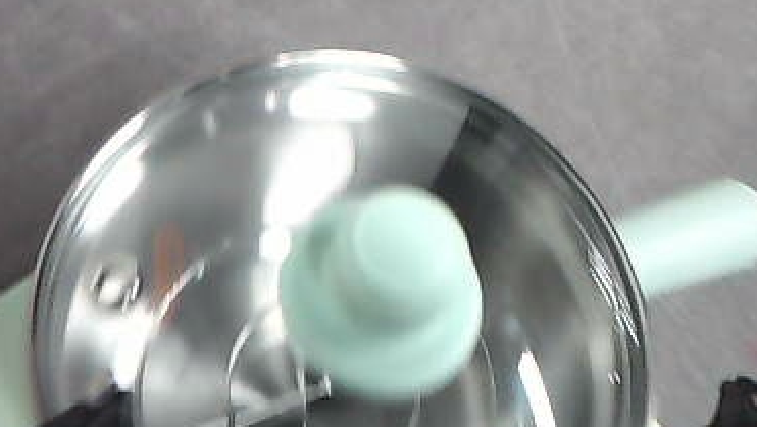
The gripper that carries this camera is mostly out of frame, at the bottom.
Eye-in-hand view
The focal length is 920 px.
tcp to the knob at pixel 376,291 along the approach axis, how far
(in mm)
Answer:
74
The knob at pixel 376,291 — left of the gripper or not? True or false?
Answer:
true
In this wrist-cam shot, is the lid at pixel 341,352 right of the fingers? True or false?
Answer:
false
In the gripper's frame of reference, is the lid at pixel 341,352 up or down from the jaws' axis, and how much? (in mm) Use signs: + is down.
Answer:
37
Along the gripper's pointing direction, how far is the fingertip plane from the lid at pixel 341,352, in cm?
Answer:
7.8
